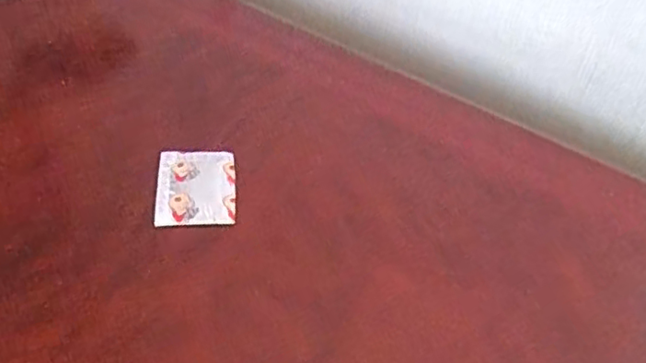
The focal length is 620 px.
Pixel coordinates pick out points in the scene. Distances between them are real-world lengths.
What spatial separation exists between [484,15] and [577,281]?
0.839 feet

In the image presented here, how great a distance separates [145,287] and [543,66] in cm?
33.8

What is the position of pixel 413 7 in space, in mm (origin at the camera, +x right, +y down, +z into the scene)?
(79, -151, 538)

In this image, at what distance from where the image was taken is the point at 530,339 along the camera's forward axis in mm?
294

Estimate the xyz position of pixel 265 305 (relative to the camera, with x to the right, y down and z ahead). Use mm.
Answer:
(-28, 60, 299)

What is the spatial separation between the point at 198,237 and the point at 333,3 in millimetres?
332

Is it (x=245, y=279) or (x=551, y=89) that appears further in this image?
(x=551, y=89)

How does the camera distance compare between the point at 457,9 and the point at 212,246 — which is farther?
the point at 457,9

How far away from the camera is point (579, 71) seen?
461 mm

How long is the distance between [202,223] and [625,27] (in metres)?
0.323

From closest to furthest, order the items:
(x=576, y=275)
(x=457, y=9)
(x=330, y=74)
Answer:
(x=576, y=275), (x=330, y=74), (x=457, y=9)

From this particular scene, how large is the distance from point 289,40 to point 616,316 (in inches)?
12.32

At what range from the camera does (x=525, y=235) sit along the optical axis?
1.121 feet

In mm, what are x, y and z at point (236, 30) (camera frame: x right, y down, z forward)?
(-70, -122, 503)

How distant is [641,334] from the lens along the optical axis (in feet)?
1.004

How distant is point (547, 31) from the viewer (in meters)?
0.463

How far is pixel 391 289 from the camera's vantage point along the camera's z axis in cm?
31.3

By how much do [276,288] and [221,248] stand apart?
1.49 inches

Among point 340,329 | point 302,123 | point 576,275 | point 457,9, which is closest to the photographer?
point 340,329

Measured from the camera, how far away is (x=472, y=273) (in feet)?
1.039

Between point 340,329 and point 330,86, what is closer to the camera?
point 340,329

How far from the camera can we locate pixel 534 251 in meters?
0.333

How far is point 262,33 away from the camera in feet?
1.650
